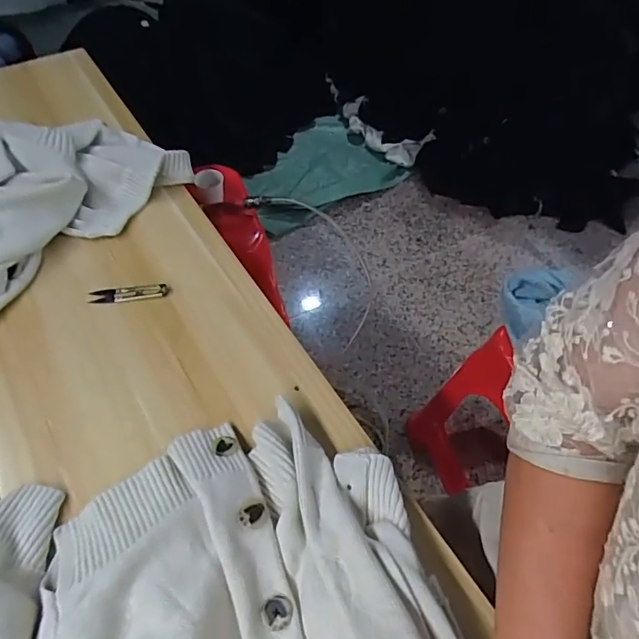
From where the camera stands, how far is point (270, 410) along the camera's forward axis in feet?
1.875

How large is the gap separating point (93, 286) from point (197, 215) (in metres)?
0.181

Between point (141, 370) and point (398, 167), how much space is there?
1.546m

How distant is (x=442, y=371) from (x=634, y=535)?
1.204 metres

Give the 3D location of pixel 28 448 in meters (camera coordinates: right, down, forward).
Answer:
(-0.320, 0.142, 0.546)

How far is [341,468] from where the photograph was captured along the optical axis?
0.508 m

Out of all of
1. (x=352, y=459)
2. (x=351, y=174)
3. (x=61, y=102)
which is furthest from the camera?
(x=351, y=174)

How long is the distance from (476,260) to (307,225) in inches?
23.15

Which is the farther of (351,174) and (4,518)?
(351,174)

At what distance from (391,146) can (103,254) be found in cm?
147.8

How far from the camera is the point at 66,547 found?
0.472m

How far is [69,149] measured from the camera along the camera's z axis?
72.4 cm

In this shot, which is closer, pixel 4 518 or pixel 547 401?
pixel 547 401

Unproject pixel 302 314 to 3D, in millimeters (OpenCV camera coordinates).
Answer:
(-54, -15, 1533)

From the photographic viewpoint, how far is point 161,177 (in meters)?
0.765

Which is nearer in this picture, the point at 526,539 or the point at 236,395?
the point at 526,539

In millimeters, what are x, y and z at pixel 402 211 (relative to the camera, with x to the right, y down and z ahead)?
(302, -389, 1794)

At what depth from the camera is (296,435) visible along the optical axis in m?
0.510

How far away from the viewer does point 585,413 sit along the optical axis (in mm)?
300

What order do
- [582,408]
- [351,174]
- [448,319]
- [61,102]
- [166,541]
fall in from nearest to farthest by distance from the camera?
1. [582,408]
2. [166,541]
3. [61,102]
4. [448,319]
5. [351,174]

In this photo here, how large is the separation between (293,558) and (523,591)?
0.701 feet

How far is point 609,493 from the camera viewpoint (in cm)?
30.6

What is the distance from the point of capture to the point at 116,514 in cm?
48.2
